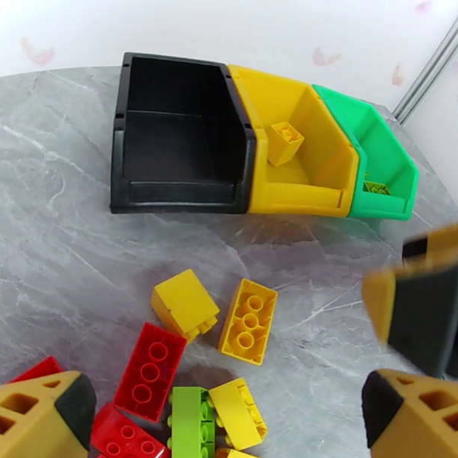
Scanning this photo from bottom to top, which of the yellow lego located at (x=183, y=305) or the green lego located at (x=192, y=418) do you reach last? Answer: the yellow lego
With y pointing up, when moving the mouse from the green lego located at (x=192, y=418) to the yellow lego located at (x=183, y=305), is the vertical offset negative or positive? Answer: positive
